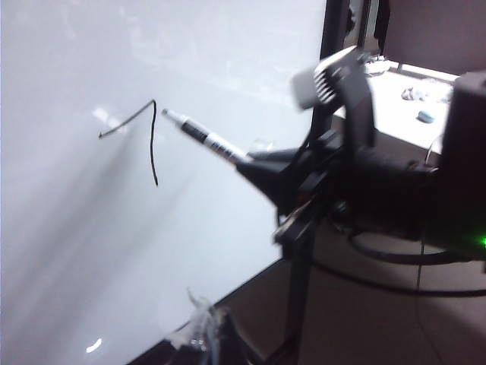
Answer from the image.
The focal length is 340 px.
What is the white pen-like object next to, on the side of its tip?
Its tip is next to the black lines on the white board.
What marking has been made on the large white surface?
Two joined black lines
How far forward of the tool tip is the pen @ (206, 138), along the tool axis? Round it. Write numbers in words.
twenty-four centimetres
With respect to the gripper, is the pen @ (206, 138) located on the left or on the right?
left
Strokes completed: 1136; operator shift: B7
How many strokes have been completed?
1136 strokes have been completed.
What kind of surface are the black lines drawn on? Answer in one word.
Whiteboard
